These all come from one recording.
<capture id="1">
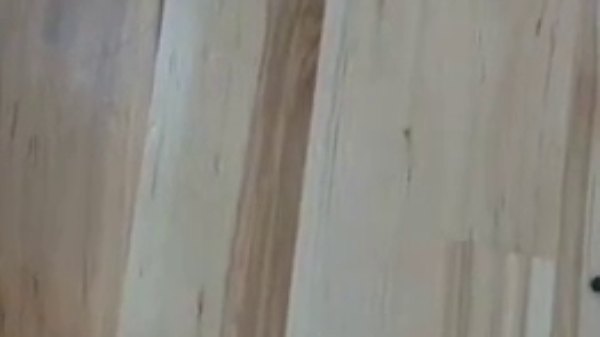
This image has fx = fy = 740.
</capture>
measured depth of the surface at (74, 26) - 7.3 in
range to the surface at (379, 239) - 8.2 in
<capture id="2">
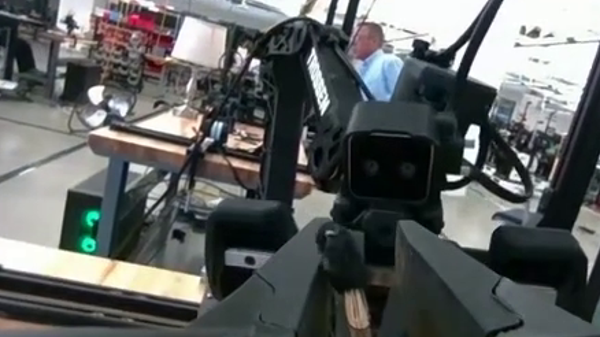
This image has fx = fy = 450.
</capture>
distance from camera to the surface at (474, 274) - 2.9 in
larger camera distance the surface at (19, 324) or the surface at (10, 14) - the surface at (10, 14)
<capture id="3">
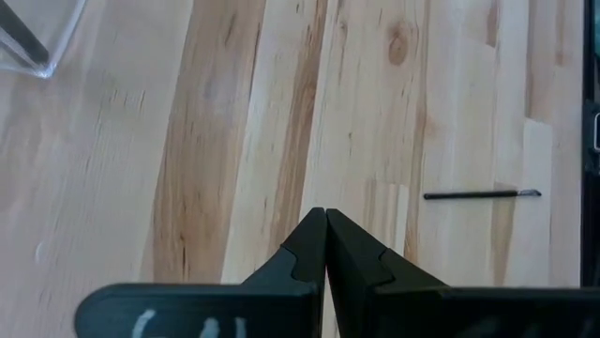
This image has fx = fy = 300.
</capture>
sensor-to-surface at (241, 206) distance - 7.3 in
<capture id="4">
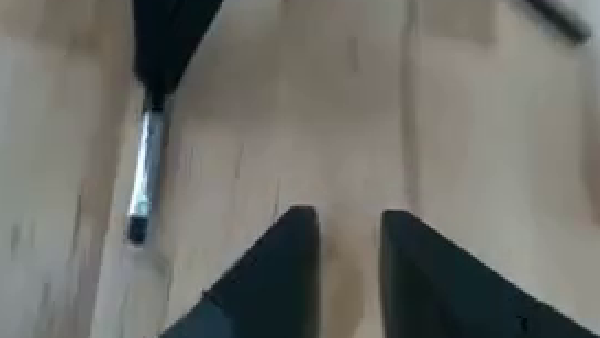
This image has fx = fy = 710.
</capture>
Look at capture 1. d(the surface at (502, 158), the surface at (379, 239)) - 2.0 in
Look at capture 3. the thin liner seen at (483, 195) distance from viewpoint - 10.4 in
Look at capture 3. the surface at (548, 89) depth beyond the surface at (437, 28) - 2.0 in
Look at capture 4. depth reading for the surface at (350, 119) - 9.0 in
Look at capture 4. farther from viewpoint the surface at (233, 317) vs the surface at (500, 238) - the surface at (500, 238)
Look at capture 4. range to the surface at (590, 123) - 10.7 in
